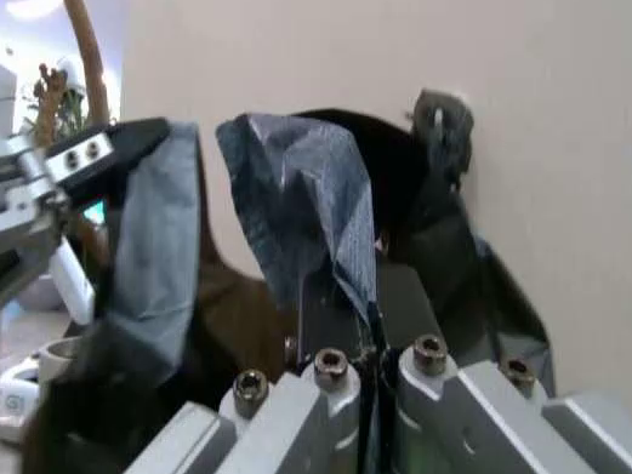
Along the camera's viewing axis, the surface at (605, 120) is 39 cm out.
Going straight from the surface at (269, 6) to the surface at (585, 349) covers 49 cm.
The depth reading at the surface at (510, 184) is 42 cm.
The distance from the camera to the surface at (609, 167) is 38 cm.
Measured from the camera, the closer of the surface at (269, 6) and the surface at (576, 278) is the surface at (576, 278).
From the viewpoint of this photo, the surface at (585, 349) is 37 cm away.
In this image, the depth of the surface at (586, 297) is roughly 38 cm.
